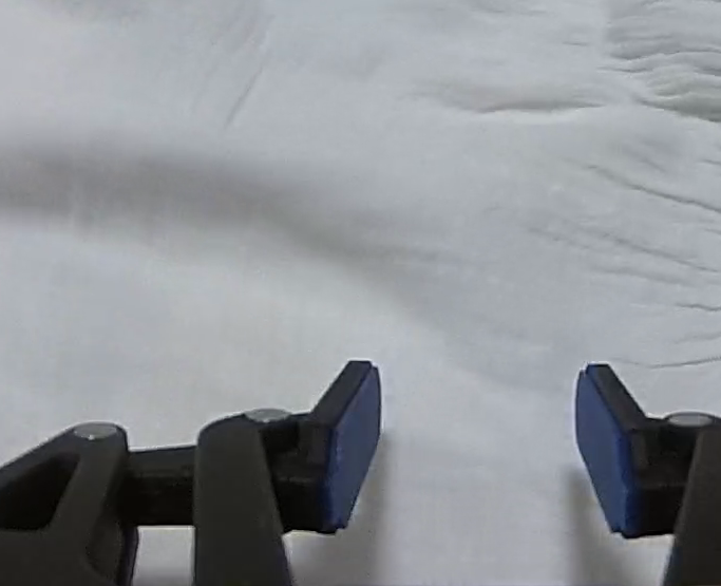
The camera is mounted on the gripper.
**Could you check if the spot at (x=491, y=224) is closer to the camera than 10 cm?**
no

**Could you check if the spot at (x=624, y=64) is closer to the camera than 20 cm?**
no

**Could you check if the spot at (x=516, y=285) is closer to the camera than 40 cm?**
yes

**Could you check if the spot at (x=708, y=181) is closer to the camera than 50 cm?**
yes

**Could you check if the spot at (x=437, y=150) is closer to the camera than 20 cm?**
no

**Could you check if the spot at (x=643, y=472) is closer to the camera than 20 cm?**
yes

